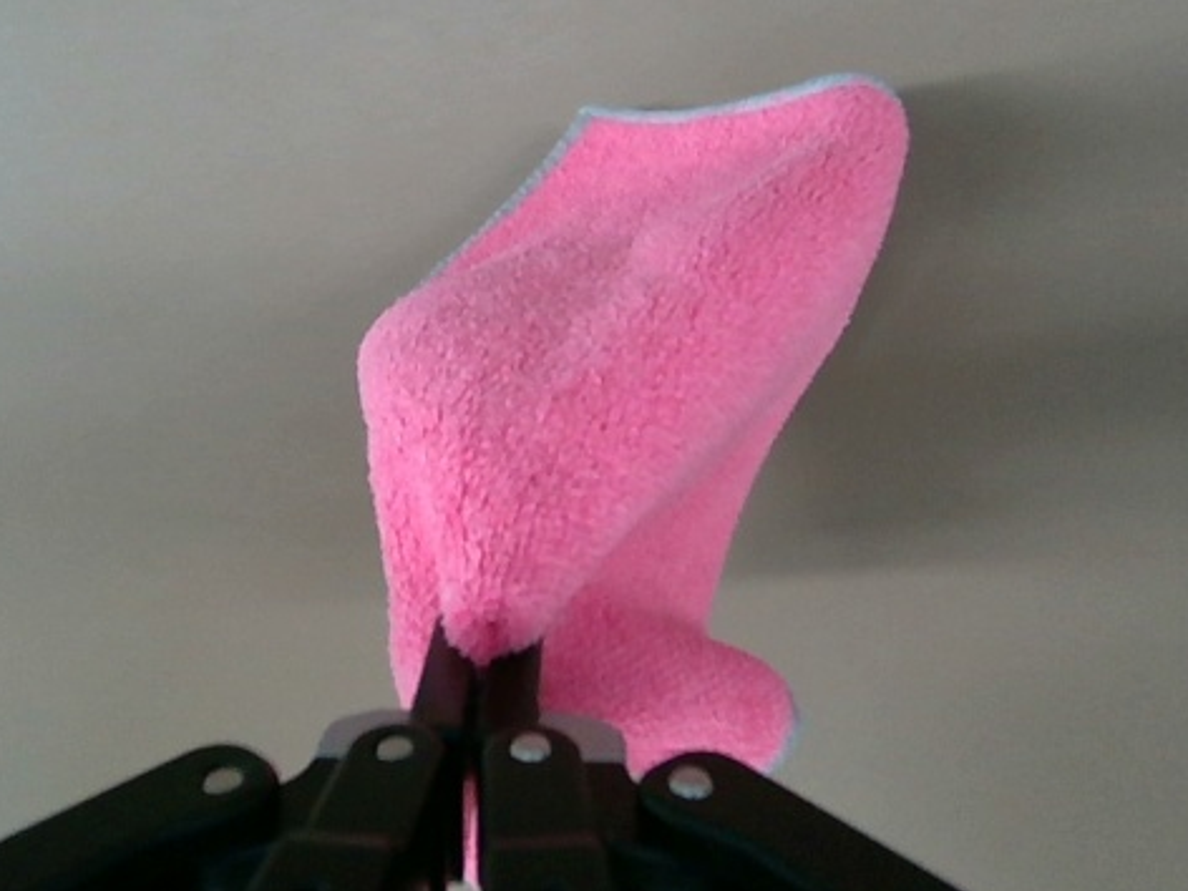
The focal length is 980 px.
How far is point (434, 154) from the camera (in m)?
0.357
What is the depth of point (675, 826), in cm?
10.4
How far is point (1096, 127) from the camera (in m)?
0.303
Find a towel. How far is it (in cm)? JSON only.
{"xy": [582, 391], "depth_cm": 16.5}
